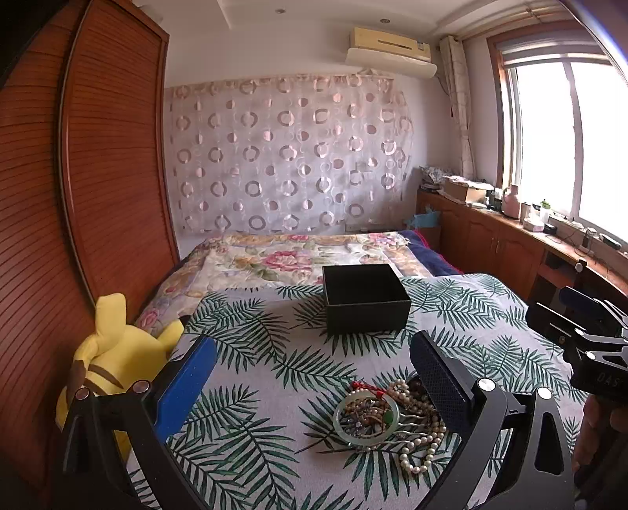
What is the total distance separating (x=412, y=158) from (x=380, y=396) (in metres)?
2.368

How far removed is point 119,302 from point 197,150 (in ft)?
6.170

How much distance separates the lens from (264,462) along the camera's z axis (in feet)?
0.590

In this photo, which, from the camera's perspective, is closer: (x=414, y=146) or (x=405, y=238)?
(x=405, y=238)

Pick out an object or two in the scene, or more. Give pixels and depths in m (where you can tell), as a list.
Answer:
- pale green bangle (366, 418)
- wooden wardrobe (78, 196)
- floral bedspread (298, 259): 1.299 m
- yellow plush toy (106, 365)

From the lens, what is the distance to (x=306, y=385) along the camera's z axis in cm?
27.7

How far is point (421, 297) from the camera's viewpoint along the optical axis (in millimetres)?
436

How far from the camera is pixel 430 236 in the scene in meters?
1.894

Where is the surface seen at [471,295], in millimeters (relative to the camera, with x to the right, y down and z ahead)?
(330, 61, 427)

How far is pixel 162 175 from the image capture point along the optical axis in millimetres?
1063

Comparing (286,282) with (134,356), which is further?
(286,282)

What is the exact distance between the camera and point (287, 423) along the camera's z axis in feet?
0.741

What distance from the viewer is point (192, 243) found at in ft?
7.153

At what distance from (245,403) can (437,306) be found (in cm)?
36.1

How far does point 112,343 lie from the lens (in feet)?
1.312

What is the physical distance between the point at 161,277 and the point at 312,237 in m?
0.954

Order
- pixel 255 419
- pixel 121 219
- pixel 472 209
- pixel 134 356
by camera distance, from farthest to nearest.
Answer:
pixel 472 209 → pixel 121 219 → pixel 134 356 → pixel 255 419

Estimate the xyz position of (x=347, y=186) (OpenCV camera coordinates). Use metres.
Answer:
(0.316, -0.745, 2.143)
